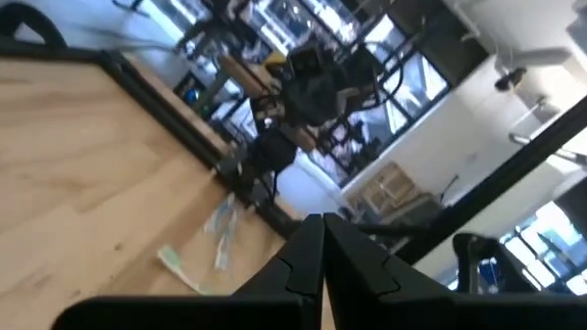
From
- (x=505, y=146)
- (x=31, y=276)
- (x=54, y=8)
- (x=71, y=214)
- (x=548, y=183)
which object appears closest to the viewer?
(x=31, y=276)

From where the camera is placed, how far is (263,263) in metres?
0.57

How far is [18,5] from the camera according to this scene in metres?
0.51

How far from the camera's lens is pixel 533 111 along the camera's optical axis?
13.929 ft

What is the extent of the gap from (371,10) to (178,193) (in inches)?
163.16

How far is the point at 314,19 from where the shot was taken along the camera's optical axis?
396.2 centimetres

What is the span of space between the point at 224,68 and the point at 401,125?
308.1 cm

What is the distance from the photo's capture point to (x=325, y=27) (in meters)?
3.97

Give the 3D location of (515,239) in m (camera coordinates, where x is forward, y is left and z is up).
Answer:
(4.303, -2.928, -0.985)

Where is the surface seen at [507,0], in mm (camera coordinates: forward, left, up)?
(3296, -2161, 1657)

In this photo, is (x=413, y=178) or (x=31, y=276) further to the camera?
(x=413, y=178)

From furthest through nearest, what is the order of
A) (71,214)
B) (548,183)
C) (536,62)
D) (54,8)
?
(548,183) > (536,62) > (54,8) > (71,214)

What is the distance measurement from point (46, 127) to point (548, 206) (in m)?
5.23

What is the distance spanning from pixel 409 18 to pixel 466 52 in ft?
2.73

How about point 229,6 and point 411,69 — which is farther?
point 411,69

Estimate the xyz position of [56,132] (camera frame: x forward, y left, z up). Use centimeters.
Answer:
(42.8, 30.8, 4.3)

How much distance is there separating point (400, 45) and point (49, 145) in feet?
14.43

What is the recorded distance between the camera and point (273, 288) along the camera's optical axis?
0.06 m

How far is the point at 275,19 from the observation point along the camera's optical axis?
3989mm

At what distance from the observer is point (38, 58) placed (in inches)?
20.18

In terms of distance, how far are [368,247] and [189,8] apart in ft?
15.18

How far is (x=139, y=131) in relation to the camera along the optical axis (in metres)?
0.59

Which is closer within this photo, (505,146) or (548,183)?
(548,183)
